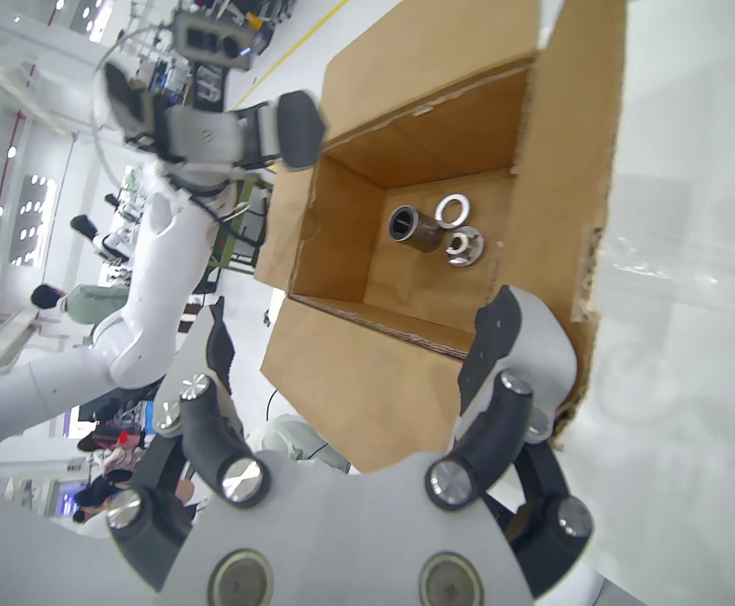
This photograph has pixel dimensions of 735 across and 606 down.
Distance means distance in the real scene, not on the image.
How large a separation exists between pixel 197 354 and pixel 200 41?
271 mm

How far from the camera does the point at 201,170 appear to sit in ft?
0.736

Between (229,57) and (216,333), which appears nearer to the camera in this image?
(216,333)

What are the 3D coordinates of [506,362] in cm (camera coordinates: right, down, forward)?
(4.3, 1.9, 7.6)

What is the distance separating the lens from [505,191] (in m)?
0.341

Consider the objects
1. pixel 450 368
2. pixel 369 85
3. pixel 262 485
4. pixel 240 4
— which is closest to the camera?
pixel 262 485

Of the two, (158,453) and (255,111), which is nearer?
(158,453)

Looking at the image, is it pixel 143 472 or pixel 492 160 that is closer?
pixel 143 472

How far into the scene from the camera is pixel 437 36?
0.792 feet

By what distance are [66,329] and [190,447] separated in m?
6.140

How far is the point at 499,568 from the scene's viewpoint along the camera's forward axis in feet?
0.147

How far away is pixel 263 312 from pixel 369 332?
2271 millimetres

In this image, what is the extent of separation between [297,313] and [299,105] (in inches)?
9.96

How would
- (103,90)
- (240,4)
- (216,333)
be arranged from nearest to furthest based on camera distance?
(216,333)
(103,90)
(240,4)

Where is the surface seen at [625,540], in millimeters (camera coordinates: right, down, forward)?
(254, 230, 216)

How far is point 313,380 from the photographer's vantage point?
0.317 meters

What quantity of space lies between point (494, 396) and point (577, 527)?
0.110 ft

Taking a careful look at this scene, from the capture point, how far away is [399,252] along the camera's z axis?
1.548ft

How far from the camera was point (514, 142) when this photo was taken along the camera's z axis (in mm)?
306

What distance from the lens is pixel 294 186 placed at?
1.490 ft

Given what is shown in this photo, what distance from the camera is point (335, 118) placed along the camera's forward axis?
1.219 ft

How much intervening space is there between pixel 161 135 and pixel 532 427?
0.269 meters

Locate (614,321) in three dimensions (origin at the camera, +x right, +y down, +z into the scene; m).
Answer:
(0.258, 0.026, 0.253)
